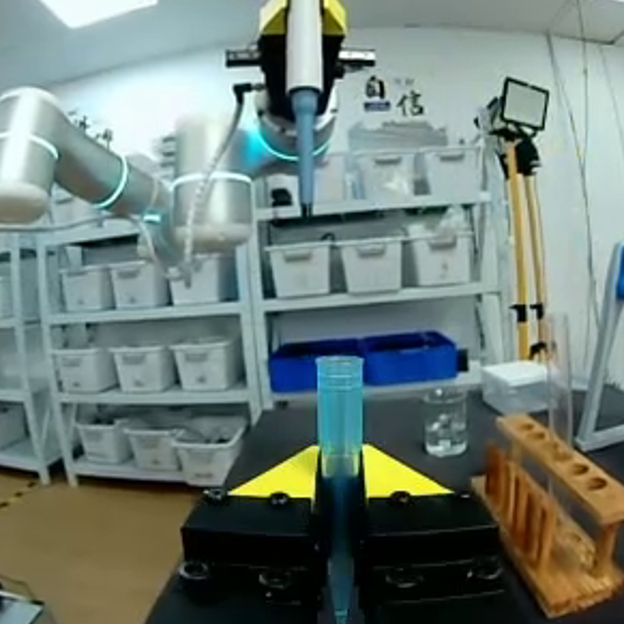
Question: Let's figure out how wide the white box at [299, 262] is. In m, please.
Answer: 0.248 m

